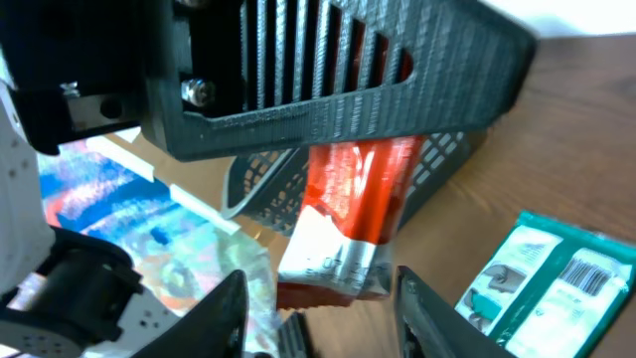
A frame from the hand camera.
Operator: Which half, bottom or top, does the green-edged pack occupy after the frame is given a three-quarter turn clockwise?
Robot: Top.
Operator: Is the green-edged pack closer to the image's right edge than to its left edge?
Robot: Yes.
